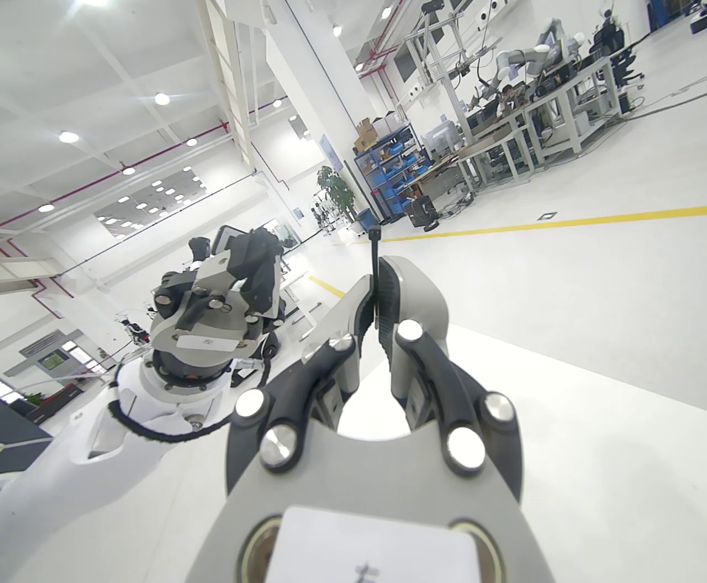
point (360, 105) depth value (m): 4.9
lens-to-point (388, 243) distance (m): 4.2
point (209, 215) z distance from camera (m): 7.0
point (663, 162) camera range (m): 1.9
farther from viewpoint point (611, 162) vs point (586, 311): point (611, 162)
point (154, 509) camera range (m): 1.7
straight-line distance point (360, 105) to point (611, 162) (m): 4.2
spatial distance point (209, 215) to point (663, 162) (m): 8.7
